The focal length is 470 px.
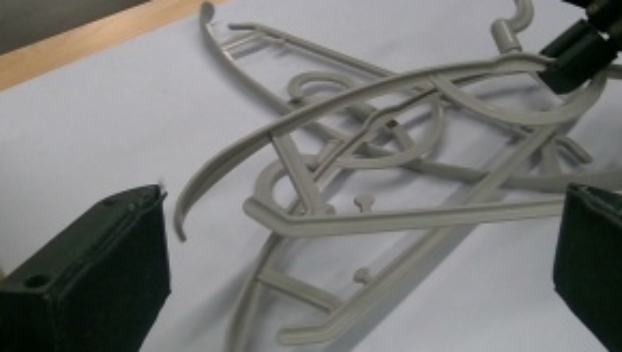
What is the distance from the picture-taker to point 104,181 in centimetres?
32.8

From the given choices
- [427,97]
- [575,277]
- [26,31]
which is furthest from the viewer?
[26,31]

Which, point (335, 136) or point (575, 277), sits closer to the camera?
point (575, 277)

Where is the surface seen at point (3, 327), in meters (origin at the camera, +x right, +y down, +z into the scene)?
(-0.040, 0.020, 0.060)

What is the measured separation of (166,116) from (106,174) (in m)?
0.072

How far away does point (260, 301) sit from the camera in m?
0.269

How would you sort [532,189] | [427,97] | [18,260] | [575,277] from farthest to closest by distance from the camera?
[427,97]
[532,189]
[18,260]
[575,277]

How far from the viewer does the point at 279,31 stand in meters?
0.456

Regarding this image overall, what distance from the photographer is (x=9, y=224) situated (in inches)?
11.78

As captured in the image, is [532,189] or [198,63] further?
[198,63]

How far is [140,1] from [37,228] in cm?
163.3

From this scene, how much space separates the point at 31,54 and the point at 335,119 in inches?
12.61

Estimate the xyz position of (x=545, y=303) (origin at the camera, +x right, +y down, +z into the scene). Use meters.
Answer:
(0.140, 0.076, 0.274)

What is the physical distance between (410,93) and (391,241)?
0.538 feet

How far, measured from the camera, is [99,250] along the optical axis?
0.071 metres

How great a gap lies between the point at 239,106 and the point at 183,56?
94 mm

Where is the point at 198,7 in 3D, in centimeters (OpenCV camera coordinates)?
(-13.0, -19.4, 53.4)

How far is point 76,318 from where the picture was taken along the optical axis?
0.209ft

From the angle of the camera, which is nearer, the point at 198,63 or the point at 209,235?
the point at 209,235

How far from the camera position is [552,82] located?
288 mm

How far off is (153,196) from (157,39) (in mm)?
414

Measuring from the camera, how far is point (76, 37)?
1.595 ft

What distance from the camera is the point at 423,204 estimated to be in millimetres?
325
